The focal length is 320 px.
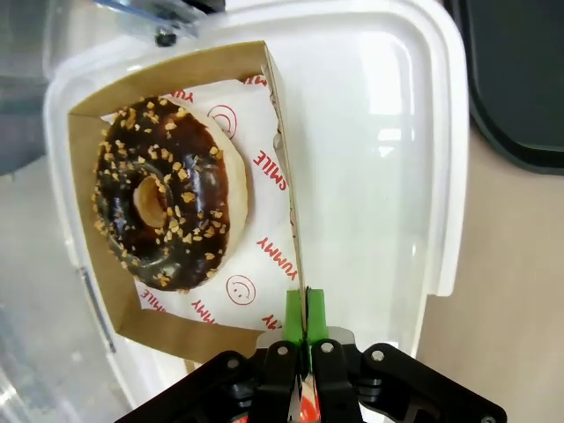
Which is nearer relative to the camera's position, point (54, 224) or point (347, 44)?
point (347, 44)

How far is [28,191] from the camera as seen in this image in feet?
0.665

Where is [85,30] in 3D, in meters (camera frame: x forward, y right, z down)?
(0.204, -0.169, -0.160)

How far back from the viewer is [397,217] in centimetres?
18.7

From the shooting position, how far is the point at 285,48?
0.559 feet

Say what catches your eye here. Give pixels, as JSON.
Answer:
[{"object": "cardboard holder", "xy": [211, 65]}]

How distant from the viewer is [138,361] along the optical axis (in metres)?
0.295

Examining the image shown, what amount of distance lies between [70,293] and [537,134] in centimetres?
38.6

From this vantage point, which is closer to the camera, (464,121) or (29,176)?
(464,121)

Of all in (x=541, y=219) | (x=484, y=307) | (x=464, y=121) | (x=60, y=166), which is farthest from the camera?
(x=60, y=166)

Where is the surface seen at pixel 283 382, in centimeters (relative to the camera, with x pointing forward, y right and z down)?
(8.3, 0.0, 4.8)

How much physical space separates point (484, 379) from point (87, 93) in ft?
1.359

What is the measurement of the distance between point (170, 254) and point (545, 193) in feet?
0.750

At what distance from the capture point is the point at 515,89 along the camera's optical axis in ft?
0.483

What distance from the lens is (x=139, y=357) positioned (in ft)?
0.960

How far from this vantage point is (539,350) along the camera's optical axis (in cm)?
19.0

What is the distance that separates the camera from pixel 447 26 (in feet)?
0.427

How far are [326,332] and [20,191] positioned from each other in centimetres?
24.9
